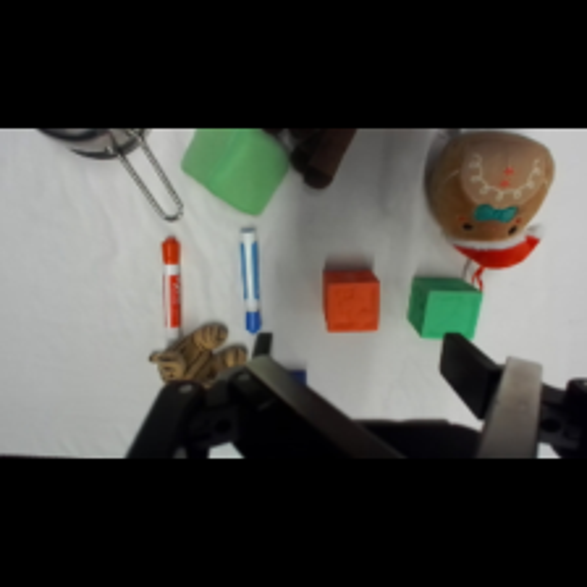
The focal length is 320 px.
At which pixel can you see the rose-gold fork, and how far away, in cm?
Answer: I can't find the rose-gold fork in this picture.
Depth estimate for the blue marker, please.
Answer: 36.7 centimetres.
How far off is the surface at (103, 355) from the surface at (265, 218)?
Answer: 28.3 centimetres.
Find a green cube. Give the pixel, then the depth in cm.
Answer: (444, 307), 34.2 centimetres
Measure how far the surface at (365, 360) and the surface at (6, 229) are from each other.
Answer: 46.2 centimetres.
